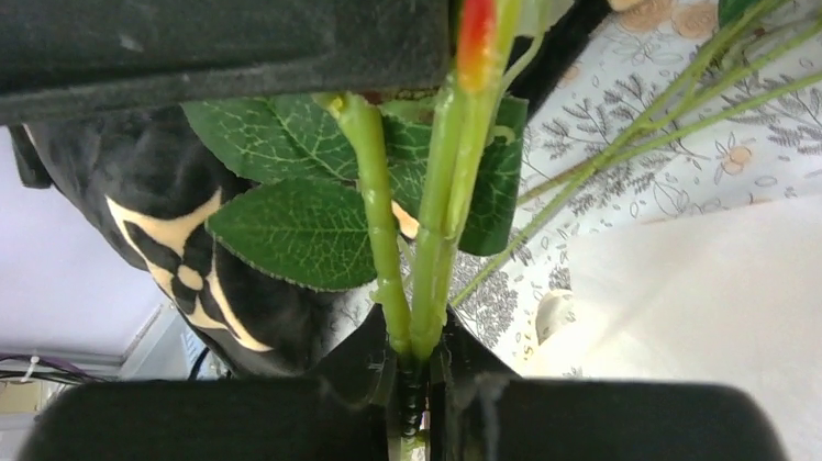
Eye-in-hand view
Input: Measured horizontally, which side edge of the photo is a longer distance from the paper located at <729, 296>: left or right?
Output: left
Input: Is the paper located at <729, 296> neither right of the centre nor in the exact middle of the photo?
Output: no
